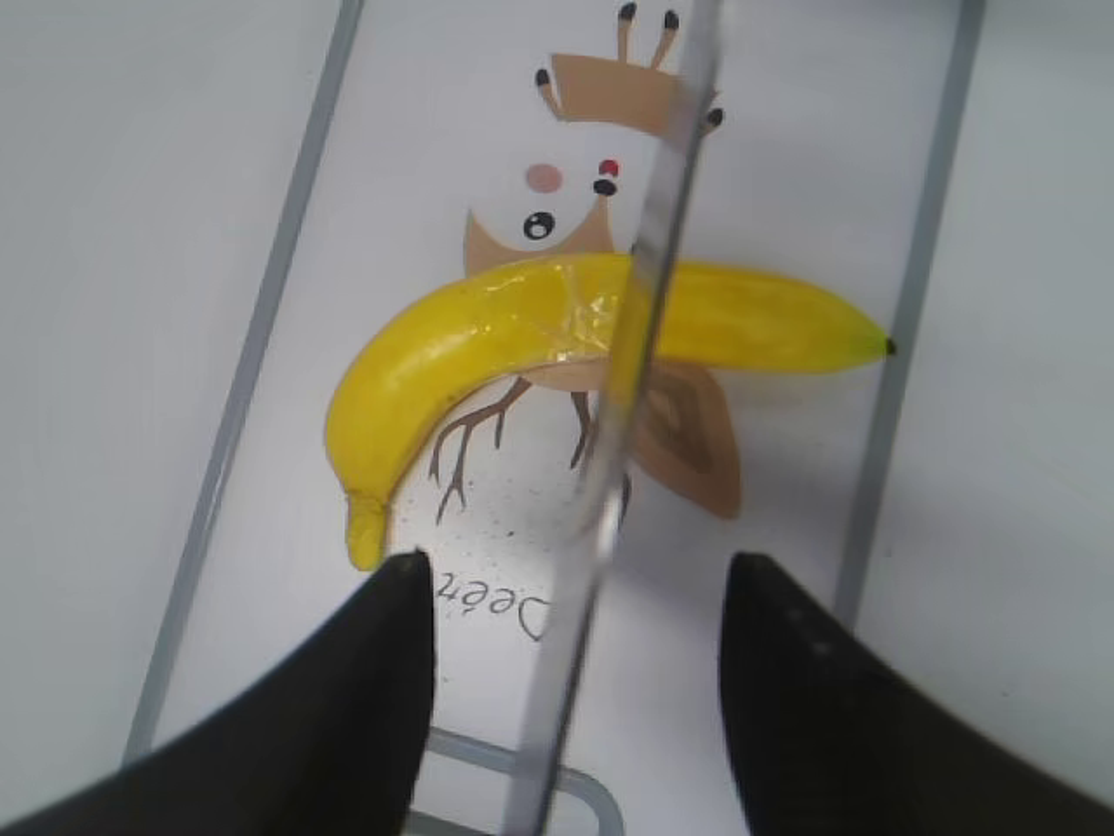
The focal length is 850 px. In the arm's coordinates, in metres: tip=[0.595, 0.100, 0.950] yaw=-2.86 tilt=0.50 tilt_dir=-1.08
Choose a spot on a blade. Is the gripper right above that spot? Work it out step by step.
Blade: at (582, 570)
Going straight down, the gripper lands at: (623, 556)
Offset right in the picture ≈ -0.014 m
Offset up in the picture ≈ -0.005 m
Picture right, in the arm's axes = (cos(yaw), sin(yaw)) = (cos(-2.86), sin(-2.86)) = (-0.961, -0.278)
Picture up, in the arm's axes = (-sin(yaw), cos(yaw)) = (0.278, -0.961)
Move = offset right × picture right + offset up × picture up = -0.014 × (-0.961, -0.278) + (-0.005) × (0.278, -0.961) = (0.012, 0.009) m
Goal = tip + move = (0.595, 0.100) + (0.012, 0.009) = (0.607, 0.109) m
Distance to move = √(0.012² + 0.009²) = 0.015 m
Lined up (within 0.02 m)? 0.015 < 0.02, so yes
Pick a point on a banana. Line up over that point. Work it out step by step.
Banana: at (528, 314)
Going straight down, the gripper lands at: (623, 556)
Offset right in the picture ≈ -0.028 m
Offset up in the picture ≈ 0.075 m
Picture right, in the arm's axes = (cos(yaw), sin(yaw)) = (cos(-2.86), sin(-2.86)) = (-0.961, -0.278)
Picture up, in the arm's axes = (-sin(yaw), cos(yaw)) = (0.278, -0.961)
Move = offset right × picture right + offset up × picture up = -0.028 × (-0.961, -0.278) + 0.075 × (0.278, -0.961) = (0.048, -0.064) m
Goal = tip + move = (0.595, 0.100) + (0.048, -0.064) = (0.643, 0.036) m
Distance to move = √(0.048² + (-0.064)²) = 0.080 m
Lined up already (within 0.02 m)? 0.080 ≥ 0.02, so no
